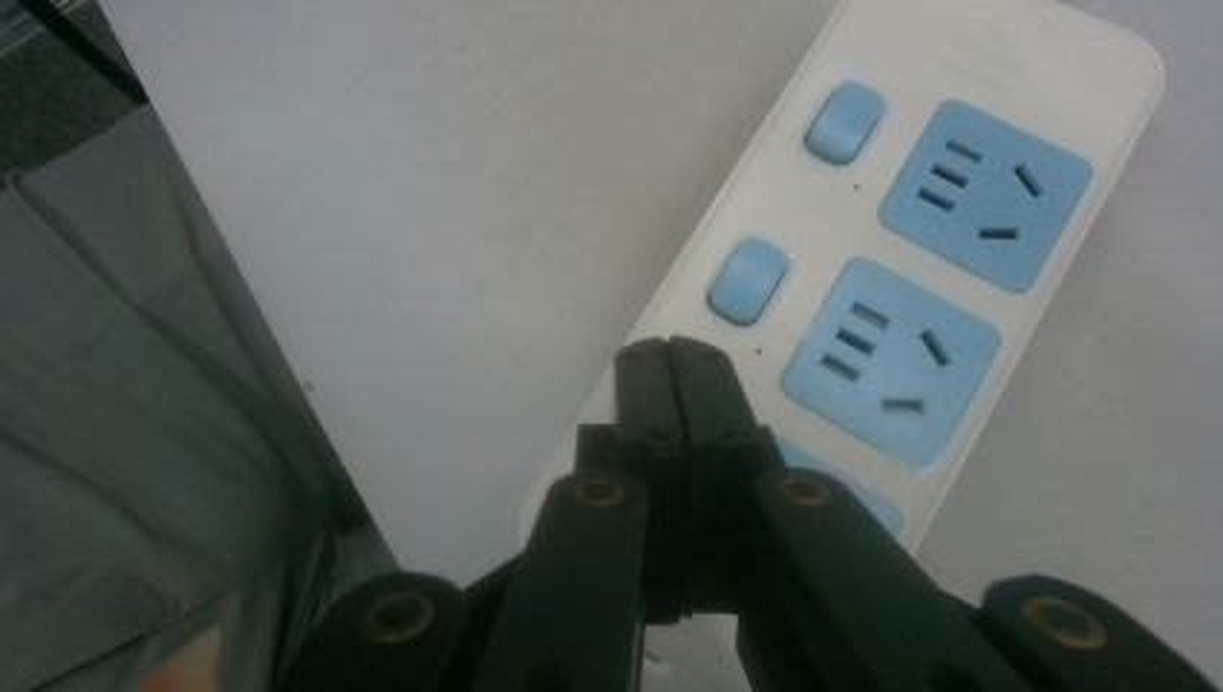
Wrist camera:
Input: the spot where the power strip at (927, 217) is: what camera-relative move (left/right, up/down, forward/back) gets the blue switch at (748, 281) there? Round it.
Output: Right by 4 cm, then up by 1 cm, then forward by 0 cm
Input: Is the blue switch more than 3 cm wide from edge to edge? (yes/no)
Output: No
